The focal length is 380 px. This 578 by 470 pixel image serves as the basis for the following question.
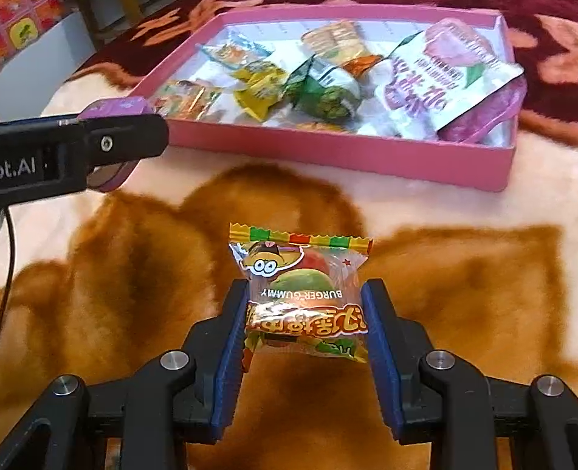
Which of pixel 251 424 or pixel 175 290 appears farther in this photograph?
pixel 175 290

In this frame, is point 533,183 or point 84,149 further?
point 533,183

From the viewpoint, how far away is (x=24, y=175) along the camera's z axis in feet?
0.25

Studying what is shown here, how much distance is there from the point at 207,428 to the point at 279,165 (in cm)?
18.3

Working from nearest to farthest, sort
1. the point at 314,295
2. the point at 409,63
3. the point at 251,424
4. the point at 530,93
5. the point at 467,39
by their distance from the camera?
the point at 314,295, the point at 251,424, the point at 467,39, the point at 409,63, the point at 530,93

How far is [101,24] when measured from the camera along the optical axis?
1.21 meters

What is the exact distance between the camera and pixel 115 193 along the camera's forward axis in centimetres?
25.4

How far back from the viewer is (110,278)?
20.5cm

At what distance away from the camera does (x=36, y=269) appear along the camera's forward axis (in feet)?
0.74

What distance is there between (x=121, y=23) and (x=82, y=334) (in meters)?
1.51

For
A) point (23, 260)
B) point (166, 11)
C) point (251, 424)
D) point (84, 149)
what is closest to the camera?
point (84, 149)

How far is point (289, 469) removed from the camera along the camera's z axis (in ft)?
0.43

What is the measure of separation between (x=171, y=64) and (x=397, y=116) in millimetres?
220

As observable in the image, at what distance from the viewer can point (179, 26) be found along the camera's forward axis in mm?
431

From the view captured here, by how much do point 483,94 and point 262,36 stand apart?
259 mm

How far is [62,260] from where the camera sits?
225mm

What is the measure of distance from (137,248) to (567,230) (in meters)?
0.24

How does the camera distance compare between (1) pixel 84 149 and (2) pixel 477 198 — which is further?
(2) pixel 477 198

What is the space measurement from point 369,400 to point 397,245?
77mm

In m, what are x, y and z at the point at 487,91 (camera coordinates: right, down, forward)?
(0.096, -0.068, 0.153)

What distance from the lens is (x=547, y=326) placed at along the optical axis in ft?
0.44

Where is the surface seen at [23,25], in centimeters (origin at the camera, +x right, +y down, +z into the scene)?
(-100.2, -72.2, 95.3)

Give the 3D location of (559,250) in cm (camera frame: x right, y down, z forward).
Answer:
(13.3, 1.2, 15.0)
